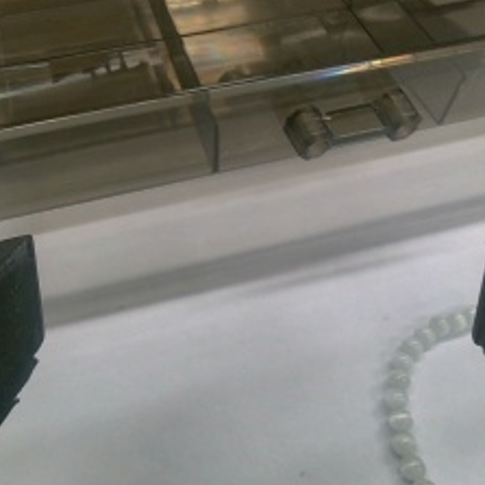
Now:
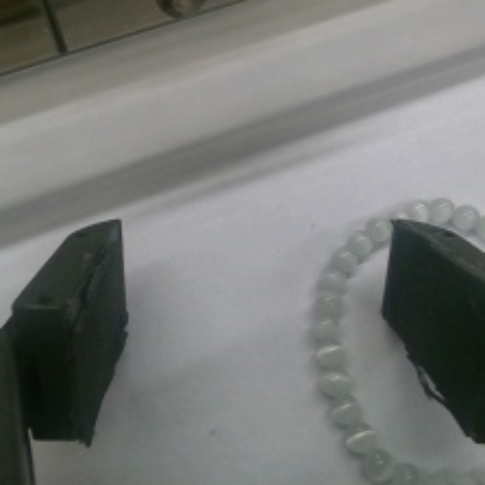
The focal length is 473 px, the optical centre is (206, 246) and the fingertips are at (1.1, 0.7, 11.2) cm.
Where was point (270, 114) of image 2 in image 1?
[353, 224]
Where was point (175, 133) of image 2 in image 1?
[276, 232]
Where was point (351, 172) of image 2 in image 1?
[418, 278]
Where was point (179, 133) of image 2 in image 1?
[279, 233]
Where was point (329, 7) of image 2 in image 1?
[402, 144]
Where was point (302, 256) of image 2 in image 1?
[376, 340]
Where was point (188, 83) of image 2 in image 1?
[288, 194]
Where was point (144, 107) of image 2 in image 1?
[253, 210]
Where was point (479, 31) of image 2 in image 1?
out of view
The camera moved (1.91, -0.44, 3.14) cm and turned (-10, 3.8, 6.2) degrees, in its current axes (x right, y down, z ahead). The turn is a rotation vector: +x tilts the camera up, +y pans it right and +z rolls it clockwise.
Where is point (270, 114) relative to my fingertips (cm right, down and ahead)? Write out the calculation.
Match in image 1: (353, 224)
Lens distortion: small
Corrected for the turn = (353, 224) rotated by (10, -3.8, -6.2) degrees = (315, 127)
Parallax in x = 315 - 270 = 45 px
Pixels from centre = 315 - 206 = 109 px
Depth = (focal length * move right - pixels from centre * move ahead) / parallax = (473 * 1.91 - 109 * 3.14) / 45 = (903.43 - 342.26) / 45 = 561.17 / 45 = 12.5 cm
Right of the camera = (x - centre x) * depth / focal length = (270 - 206) * 12.5 / 473 = 1.7 cm
Down from the camera = (y - centre y) * depth / focal length = (114 - 246) * 12.5 / 473 = -3.5 cm
Offset = (right, down, depth) - fingertips = (1.7, -3.5, 12.5) - (1.1, 0.7, 11.2) = (0.6, -4.2, 1.3) cm
Between the fingers? no
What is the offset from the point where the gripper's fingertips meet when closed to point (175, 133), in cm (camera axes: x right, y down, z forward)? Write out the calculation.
Match in image 1: (276, 232)
Lens distortion: small
Corrected for the turn = (276, 232) rotated by (10, -3.8, -6.2) degrees = (239, 143)
Parallax in x = 239 - 175 = 64 px
Pixels from centre = 239 - 206 = 33 px
Depth = (focal length * move right - pixels from centre * move ahead) / parallax = (473 * 1.91 - 33 * 3.14) / 64 = (903.43 - 103.62) / 64 = 799.81 / 64 = 12.5 cm
Right of the camera = (x - centre x) * depth / focal length = (175 - 206) * 12.5 / 473 = -0.8 cm
Down from the camera = (y - centre y) * depth / focal length = (133 - 246) * 12.5 / 473 = -3.0 cm
Offset = (right, down, depth) - fingertips = (-0.8, -3.0, 12.5) - (1.1, 0.7, 11.2) = (-1.9, -3.7, 1.3) cm
Between the fingers? no
